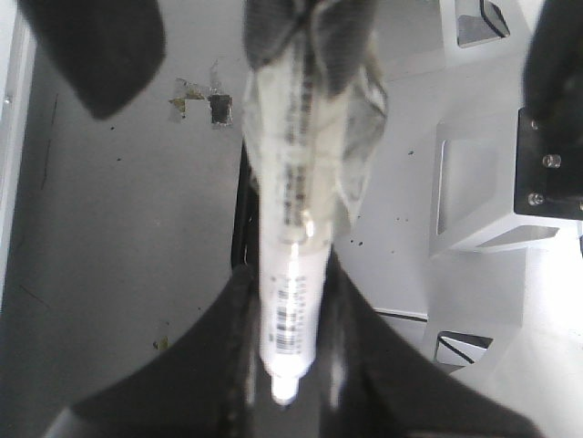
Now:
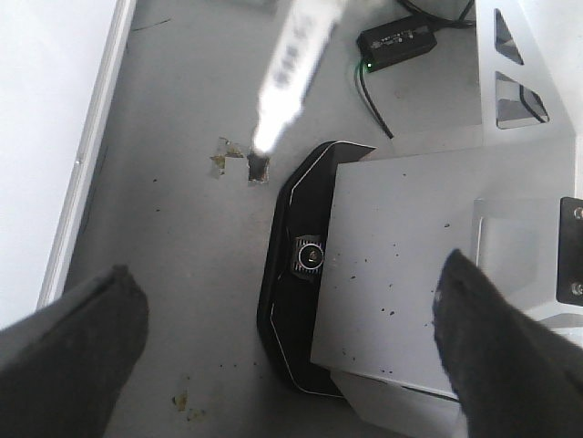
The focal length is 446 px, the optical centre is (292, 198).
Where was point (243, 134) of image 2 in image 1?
[202, 74]
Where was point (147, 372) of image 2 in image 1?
[125, 321]
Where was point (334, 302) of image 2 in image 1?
hidden
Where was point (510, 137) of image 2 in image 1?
[471, 56]
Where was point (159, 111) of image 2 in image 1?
hidden
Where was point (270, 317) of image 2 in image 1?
[243, 258]
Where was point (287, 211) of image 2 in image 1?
hidden
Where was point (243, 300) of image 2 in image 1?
[216, 244]
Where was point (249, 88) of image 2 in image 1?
[203, 24]
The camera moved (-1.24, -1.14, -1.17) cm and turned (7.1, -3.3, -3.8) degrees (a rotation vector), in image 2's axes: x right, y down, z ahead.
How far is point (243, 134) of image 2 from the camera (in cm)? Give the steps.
Match in image 1: (202, 74)
Lens distortion: small
Without the rotation = (202, 74) rotated by (-7.1, 3.3, 3.8) degrees = (237, 128)
Shift in x = 237 - 243 = -6 px, too small to triangulate
Depth by eye ≈ 103.1 cm
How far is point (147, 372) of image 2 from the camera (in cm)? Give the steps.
Match in image 1: (125, 321)
Lens distortion: small
Without the rotation = (125, 321) rotated by (-7.1, 3.3, 3.8) degrees = (138, 369)
Shift in x = 138 - 147 = -9 px, too small to triangulate
Depth by eye ≈ 92.7 cm
